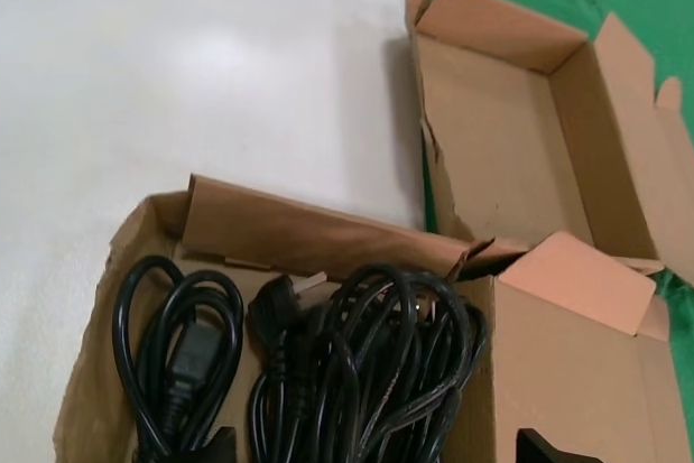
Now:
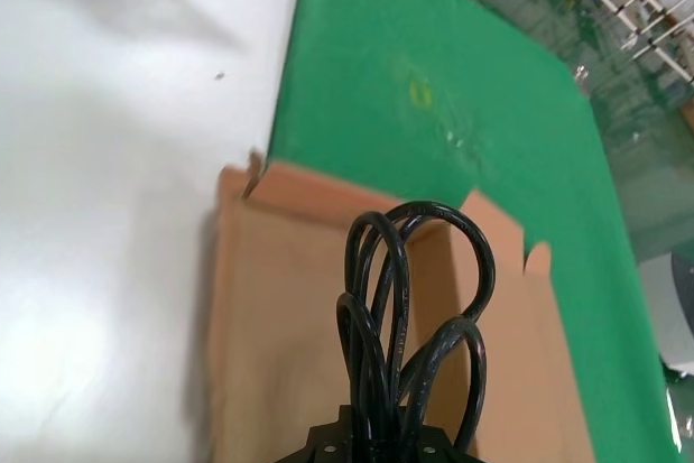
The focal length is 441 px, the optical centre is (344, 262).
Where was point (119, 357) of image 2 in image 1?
[345, 141]
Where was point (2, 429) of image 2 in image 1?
[283, 182]
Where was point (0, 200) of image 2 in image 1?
[240, 28]
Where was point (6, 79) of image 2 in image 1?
out of view
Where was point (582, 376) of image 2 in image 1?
out of view
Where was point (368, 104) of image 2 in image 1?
out of view
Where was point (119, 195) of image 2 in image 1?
[318, 27]
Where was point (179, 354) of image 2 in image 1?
[387, 143]
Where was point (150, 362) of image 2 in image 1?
[368, 147]
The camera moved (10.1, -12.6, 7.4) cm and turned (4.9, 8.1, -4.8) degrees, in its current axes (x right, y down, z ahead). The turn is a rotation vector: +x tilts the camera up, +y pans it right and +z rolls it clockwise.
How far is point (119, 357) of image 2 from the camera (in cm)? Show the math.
Match in image 1: (345, 141)
Lens distortion: small
Without the rotation = (345, 141) rotated by (-4.9, -8.1, 4.8) degrees = (291, 178)
Disparity in y = 178 − 357 = -179 px
Pixels from centre = 178 − 262 = -84 px
Depth = (focal length × move down − pixels from centre × move ahead) / disparity = (441 × (-12.6) − (-84) × 7.4) / (-179) = (-5556.6 − (-621.6)) / (-179) = -4935 / (-179) = 27.6 cm
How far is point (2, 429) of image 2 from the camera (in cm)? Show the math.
Match in image 1: (283, 182)
Lens distortion: small
Without the rotation = (283, 182) rotated by (-4.9, -8.1, 4.8) degrees = (225, 211)
Disparity in x = 225 − 2 = 223 px
Pixels from centre = 225 − 344 = -119 px
Depth = (focal length × move right − pixels from centre × move ahead) / disparity = (441 × 10.1 − (-119) × 7.4) / 223 = (4454.1 − (-880.6)) / 223 = 5334.7 / 223 = 23.9 cm
